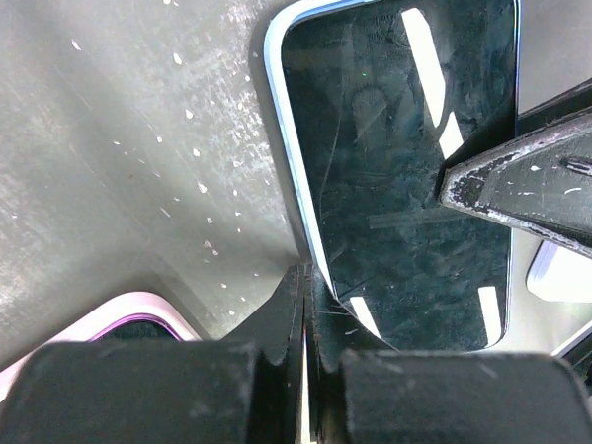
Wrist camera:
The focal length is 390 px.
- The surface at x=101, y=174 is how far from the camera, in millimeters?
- It's 113 mm away.
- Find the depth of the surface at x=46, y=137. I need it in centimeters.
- I'd say 10.5 cm.
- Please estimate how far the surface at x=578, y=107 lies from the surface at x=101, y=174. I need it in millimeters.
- roughly 149 mm
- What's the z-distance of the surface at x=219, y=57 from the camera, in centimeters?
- It's about 11.5 cm away.
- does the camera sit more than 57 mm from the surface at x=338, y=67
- yep
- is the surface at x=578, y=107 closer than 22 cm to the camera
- yep
